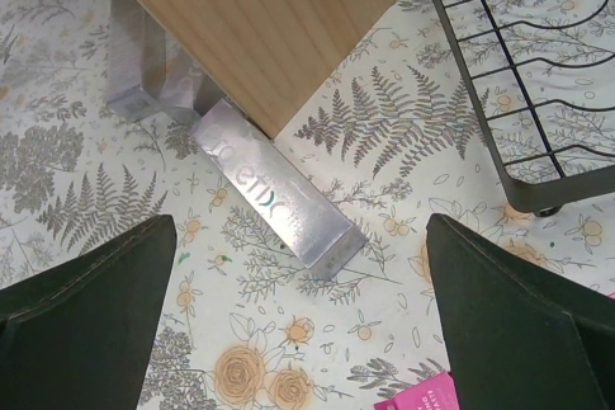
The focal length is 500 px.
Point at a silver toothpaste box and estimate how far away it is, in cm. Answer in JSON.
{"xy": [301, 216], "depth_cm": 34.7}
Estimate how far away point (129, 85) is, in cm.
47.3
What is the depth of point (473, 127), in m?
0.367
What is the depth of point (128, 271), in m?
0.111
